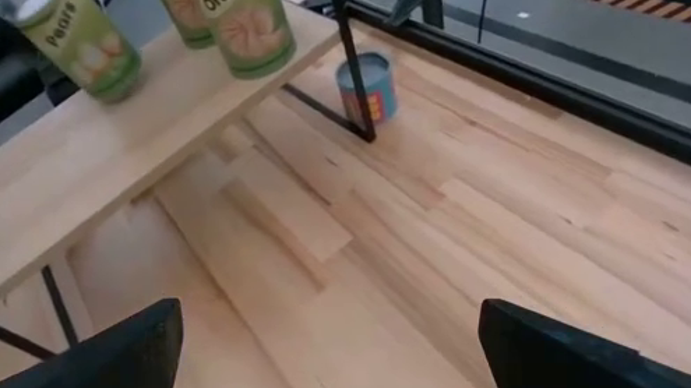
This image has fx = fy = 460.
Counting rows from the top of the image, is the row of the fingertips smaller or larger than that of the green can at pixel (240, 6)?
larger
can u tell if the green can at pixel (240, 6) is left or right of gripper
left
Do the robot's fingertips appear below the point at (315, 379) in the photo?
no
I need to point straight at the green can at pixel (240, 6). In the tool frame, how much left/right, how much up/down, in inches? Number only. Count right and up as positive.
(-2.1, 4.0)
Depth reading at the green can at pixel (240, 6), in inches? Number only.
13.6
